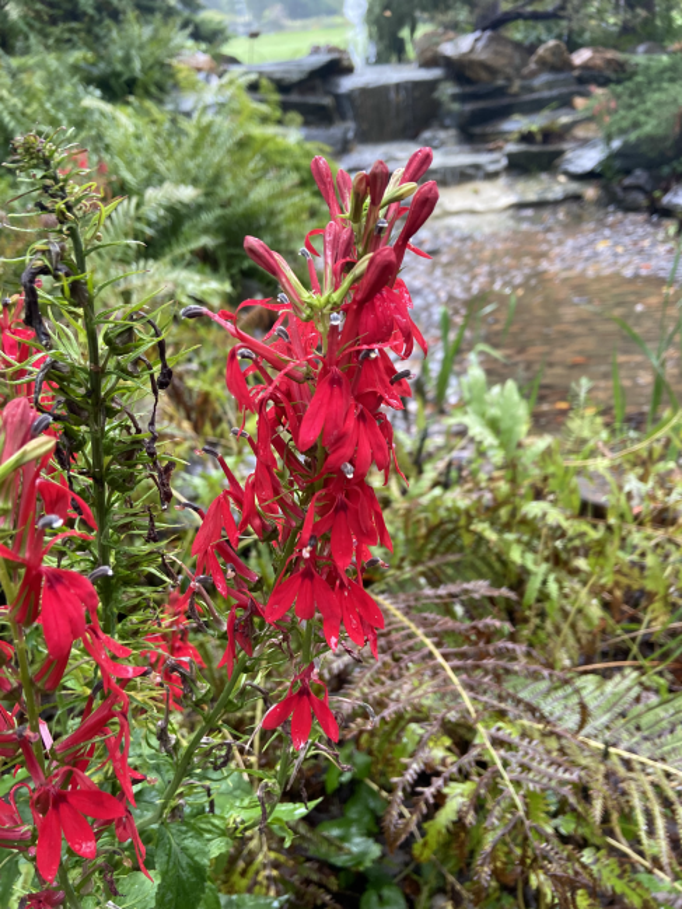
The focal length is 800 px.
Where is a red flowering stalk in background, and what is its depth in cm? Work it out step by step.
Pixel: (318, 430)
Edge pixels: (272, 729), (360, 174)
Apparent size = sqrt((360 - 272)^2 + (729 - 174)^2) = 562 px
Real size: about 20.0 cm
Distance = focal length * real size / apparent size = 800 * 20.0 / 562 = 28.5 cm
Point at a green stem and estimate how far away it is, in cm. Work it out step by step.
Pixel: (97, 437)
Edge pixels: (74, 224), (111, 633)
Apparent size = sqrt((111 - 74)^2 + (633 - 224)^2) = 411 px
Real size: about 14.7 cm
Distance = focal length * real size / apparent size = 800 * 14.7 / 411 = 28.6 cm
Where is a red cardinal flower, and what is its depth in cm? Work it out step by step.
Pixel: (69, 817)
Edge pixels: (42, 876), (87, 778)
Apparent size = sqrt((87 - 42)^2 + (876 - 778)^2) = 108 px
Real size: about 3.6 cm
Distance = focal length * real size / apparent size = 800 * 3.6 / 108 = 26.7 cm
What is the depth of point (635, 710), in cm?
39.4
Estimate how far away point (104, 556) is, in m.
0.29
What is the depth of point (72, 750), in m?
0.27
